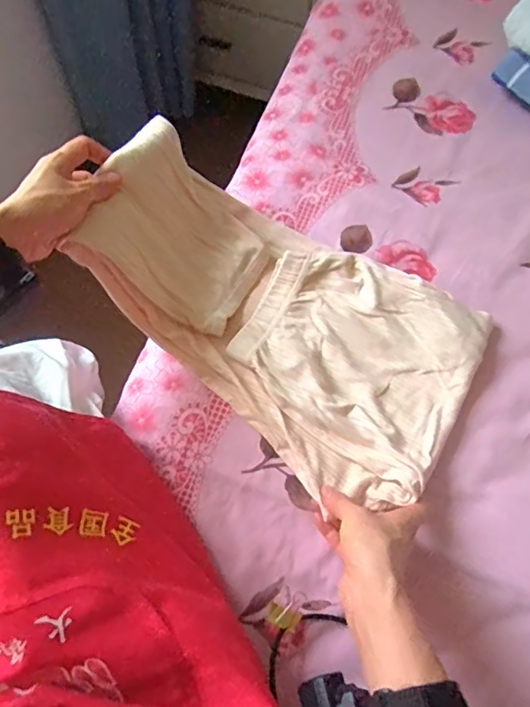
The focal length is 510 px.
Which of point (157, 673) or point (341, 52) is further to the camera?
point (341, 52)

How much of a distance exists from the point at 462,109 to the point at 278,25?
651 millimetres

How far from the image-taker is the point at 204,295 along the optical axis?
1.884 feet

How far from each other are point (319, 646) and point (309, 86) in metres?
0.710

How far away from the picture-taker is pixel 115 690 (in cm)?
35.2

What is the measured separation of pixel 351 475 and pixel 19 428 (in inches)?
12.48

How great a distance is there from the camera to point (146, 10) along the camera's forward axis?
107.8 centimetres

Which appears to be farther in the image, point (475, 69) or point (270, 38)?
point (270, 38)

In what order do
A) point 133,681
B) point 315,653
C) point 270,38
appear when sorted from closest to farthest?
point 133,681 → point 315,653 → point 270,38

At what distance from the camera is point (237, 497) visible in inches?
20.87

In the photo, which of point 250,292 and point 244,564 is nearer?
point 244,564

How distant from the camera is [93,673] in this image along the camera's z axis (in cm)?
35.0

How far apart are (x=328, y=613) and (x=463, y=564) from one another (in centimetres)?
14.2

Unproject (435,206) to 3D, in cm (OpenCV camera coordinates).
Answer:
(22.5, -19.3, 67.3)

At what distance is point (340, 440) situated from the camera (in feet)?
1.775

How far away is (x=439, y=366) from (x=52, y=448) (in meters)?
0.407

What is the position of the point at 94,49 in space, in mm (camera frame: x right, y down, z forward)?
(-364, -651, 1093)

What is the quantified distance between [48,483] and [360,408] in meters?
0.313

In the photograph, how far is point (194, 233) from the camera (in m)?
0.568

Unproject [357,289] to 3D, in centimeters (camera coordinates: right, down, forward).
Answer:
(10.9, -7.5, 60.0)

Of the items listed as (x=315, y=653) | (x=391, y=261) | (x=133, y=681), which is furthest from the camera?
(x=391, y=261)

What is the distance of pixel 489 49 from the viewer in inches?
30.23

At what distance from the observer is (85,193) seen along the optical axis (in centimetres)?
46.8
